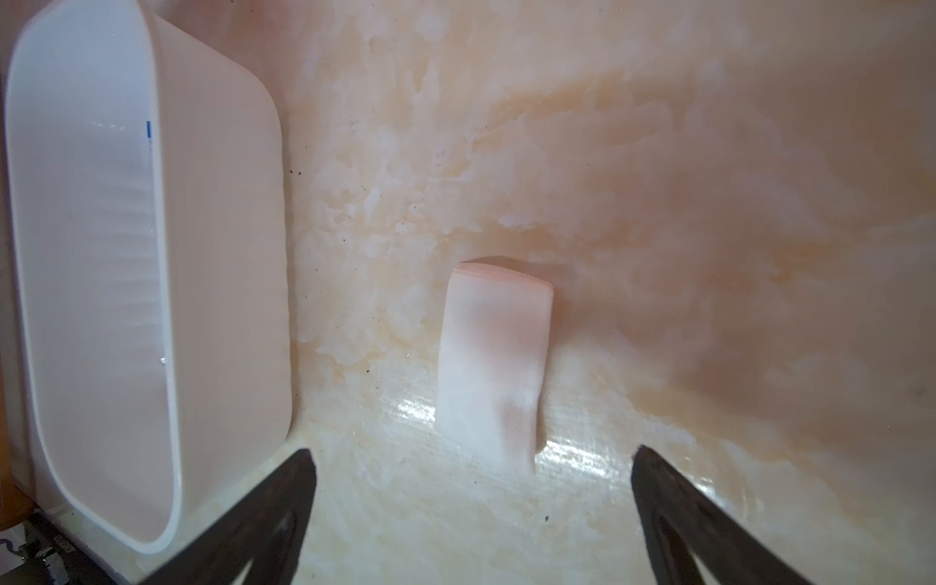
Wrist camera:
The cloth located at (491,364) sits fifty-six millimetres from the gripper's fingertips.
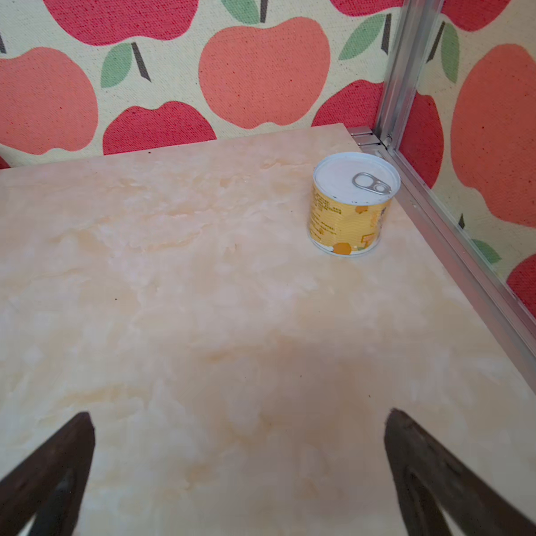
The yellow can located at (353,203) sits two hundred eleven millimetres from the gripper's fingertips.
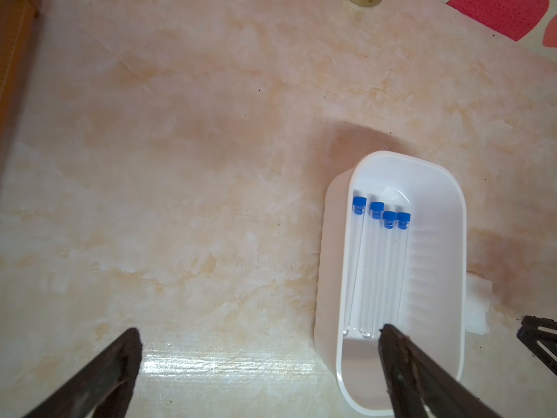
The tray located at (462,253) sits two hundred ninety-five millimetres from the gripper's fingertips.
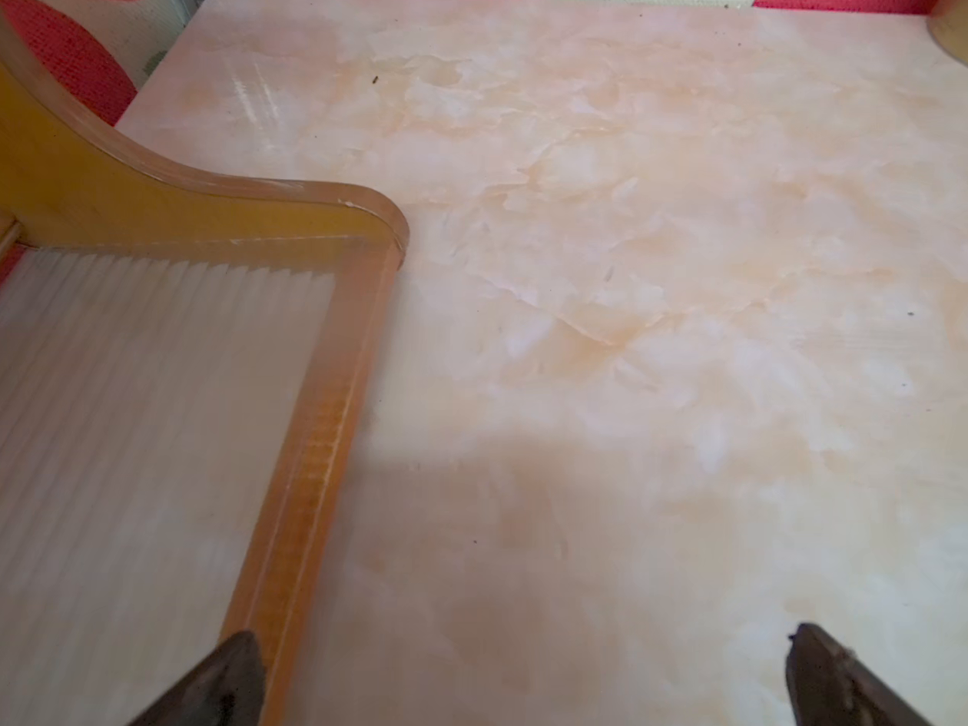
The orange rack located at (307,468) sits ninety-two millimetres from the gripper's fingertips.
